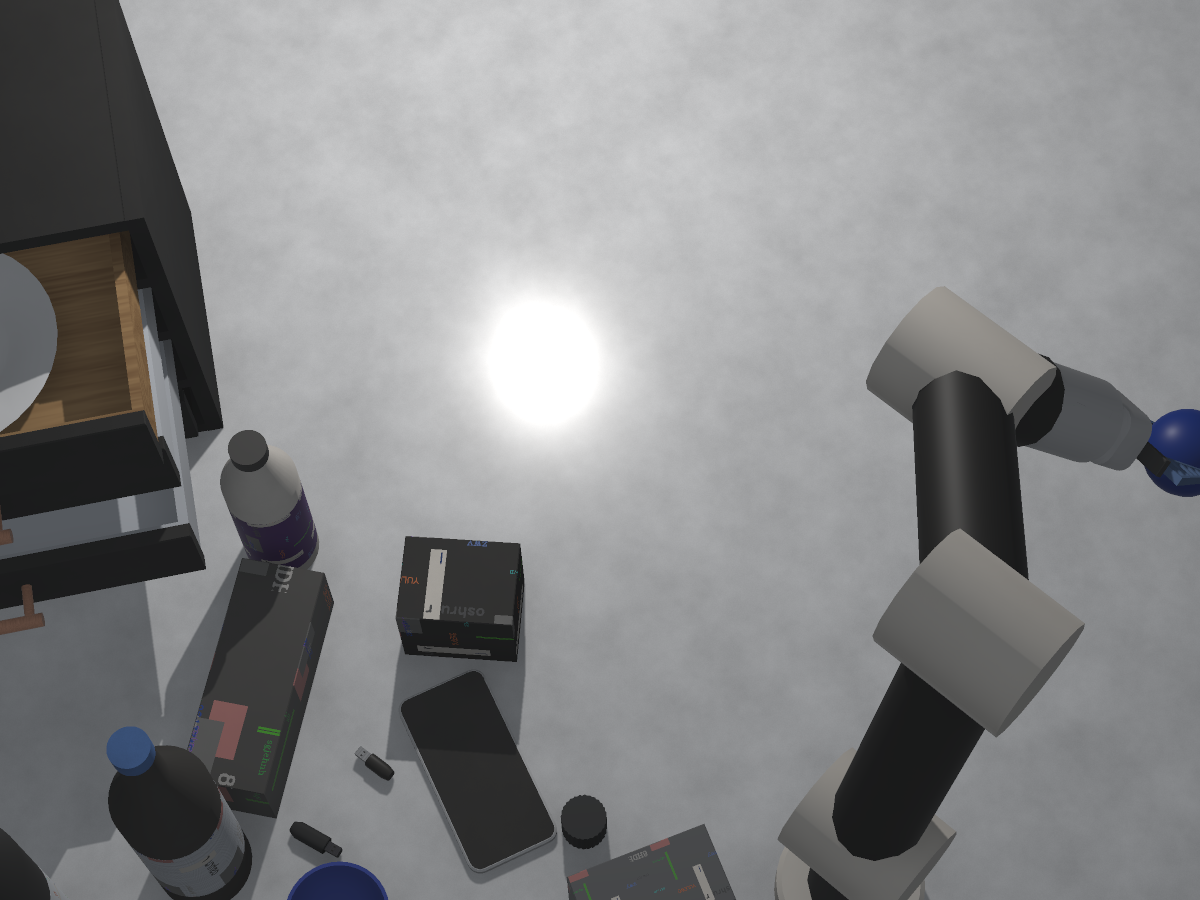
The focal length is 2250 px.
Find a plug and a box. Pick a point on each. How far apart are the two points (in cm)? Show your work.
Plug: pixel (314, 839), depth ≈ 178.9 cm
Box: pixel (460, 598), depth ≈ 179.4 cm
Gap in the image plane ≈ 22.4 cm
Depth gap = 179.4 - 178.9 = 0.5 cm
Straight-line distance = √(gap in the image plane² + depth gap²) = √(22.4² + 0.5²) = 22.4 cm
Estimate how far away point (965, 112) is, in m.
2.085
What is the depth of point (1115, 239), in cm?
202.6
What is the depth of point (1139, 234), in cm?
202.7
